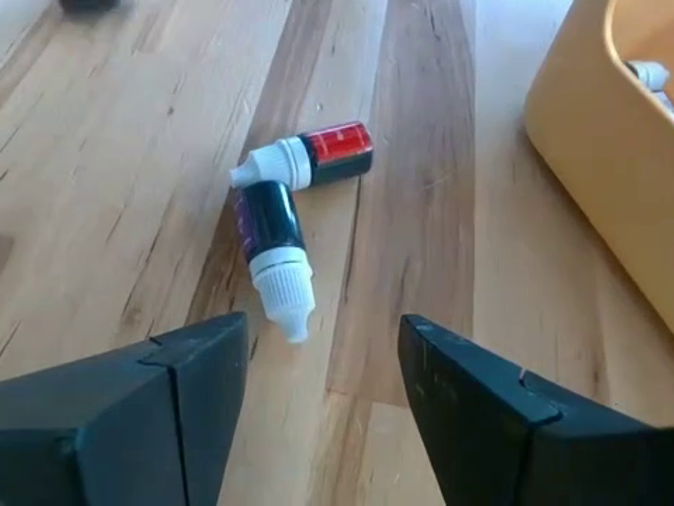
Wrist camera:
**Question:** Estimate the physical length of the white cap at (280, 266) from the picture. Answer in millimeters.
**Answer:** about 27 mm

**Question:** Along whichever side is longest, how long is the red-labelled bottle at (320, 156), in millimeters?
**Answer:** about 49 mm

**Question:** Guess how far the red-labelled bottle at (320, 156) is from the lens. Answer in millimeters.
**Answer:** about 150 mm

**Question:** Width of the white cap at (280, 266) please. Answer in millimeters.
**Answer:** about 14 mm

